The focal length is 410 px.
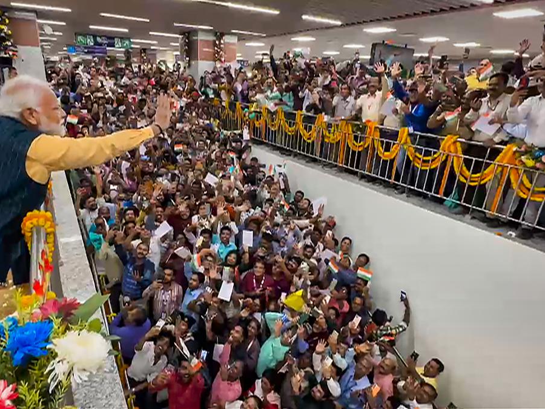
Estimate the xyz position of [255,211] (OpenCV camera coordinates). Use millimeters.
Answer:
(-229, 96, 5357)

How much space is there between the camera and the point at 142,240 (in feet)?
12.3

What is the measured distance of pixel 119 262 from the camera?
3994 mm

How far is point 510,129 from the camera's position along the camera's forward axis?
4.10 metres

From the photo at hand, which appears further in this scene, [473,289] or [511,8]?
[511,8]

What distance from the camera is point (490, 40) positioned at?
12.0m

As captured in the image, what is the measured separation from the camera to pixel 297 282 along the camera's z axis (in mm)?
4199

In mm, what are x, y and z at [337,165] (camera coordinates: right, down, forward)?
(1041, -629, 6698)

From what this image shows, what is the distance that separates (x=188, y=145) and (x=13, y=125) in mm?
5919

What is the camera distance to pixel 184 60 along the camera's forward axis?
15.4 m

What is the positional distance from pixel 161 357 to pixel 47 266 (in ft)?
6.39

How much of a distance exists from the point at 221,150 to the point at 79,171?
2793 mm

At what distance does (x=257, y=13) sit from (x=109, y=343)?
34.6 ft

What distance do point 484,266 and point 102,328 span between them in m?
4.04

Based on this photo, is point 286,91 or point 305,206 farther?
point 286,91

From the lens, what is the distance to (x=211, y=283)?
3775 mm

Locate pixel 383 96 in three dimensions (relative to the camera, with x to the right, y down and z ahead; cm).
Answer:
(153, -150, 579)

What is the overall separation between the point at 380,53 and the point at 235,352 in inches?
271

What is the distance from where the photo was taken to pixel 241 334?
3295 mm

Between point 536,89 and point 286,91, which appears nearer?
point 536,89

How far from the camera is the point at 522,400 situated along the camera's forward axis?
380cm

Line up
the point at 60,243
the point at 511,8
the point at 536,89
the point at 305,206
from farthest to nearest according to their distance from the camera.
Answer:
the point at 511,8 → the point at 305,206 → the point at 536,89 → the point at 60,243

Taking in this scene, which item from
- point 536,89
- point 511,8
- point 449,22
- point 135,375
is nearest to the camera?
point 135,375
